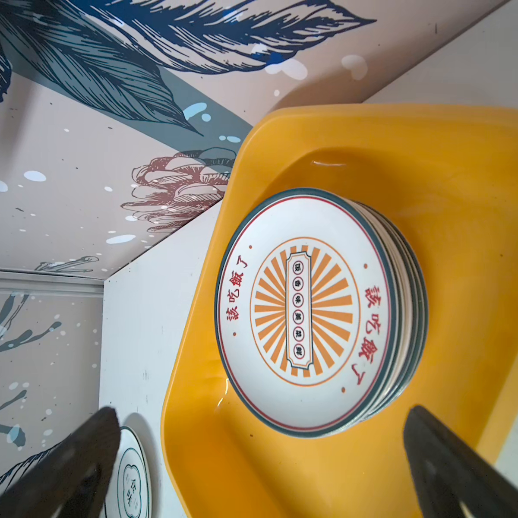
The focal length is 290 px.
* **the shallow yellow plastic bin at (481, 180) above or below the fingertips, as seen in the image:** Above.
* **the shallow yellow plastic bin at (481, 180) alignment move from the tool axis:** Right by 5.9 in, up by 1.6 in.
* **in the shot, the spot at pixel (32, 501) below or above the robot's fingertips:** Below.
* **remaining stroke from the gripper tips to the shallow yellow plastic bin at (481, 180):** 5.2 in.
